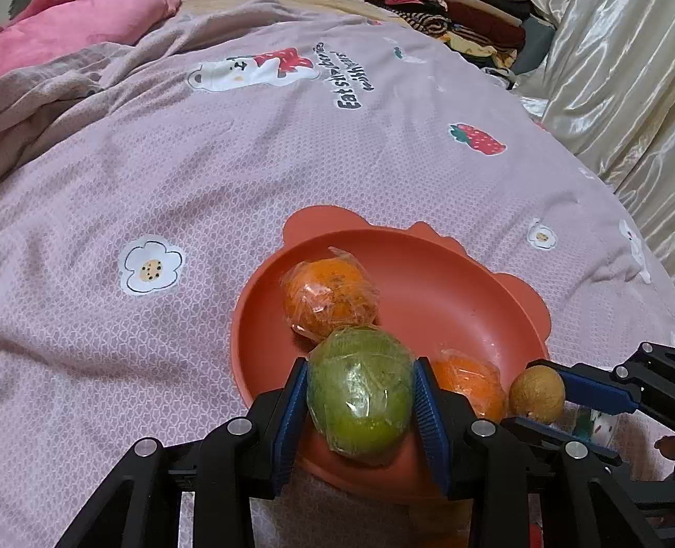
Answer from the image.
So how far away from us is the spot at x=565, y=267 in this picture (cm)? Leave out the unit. 20.3
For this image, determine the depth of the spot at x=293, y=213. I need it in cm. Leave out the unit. 18.4
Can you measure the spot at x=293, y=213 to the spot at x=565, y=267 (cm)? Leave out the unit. 20.4
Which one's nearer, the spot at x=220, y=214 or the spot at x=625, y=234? spot at x=220, y=214
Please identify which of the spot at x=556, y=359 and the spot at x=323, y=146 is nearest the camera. spot at x=556, y=359
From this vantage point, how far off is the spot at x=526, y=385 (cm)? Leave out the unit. 10.6
